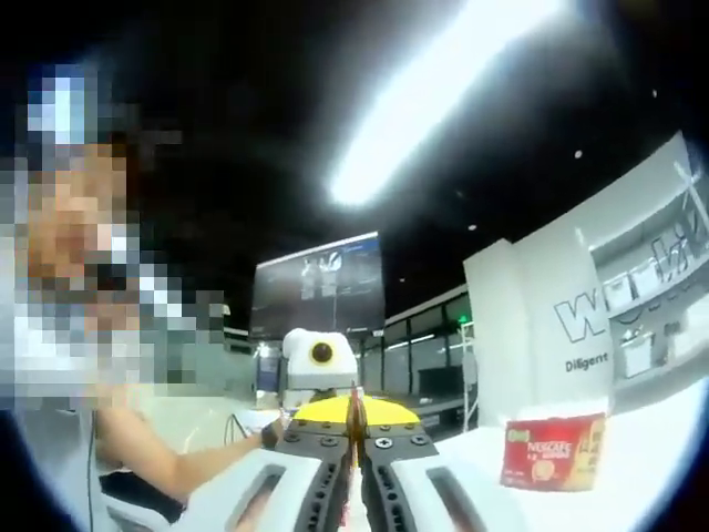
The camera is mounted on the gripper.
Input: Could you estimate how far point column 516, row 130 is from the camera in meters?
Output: Approximately 1.25 m.
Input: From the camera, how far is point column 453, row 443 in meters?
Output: Approximately 0.72 m.
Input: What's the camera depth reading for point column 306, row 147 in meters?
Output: Approximately 1.68 m.
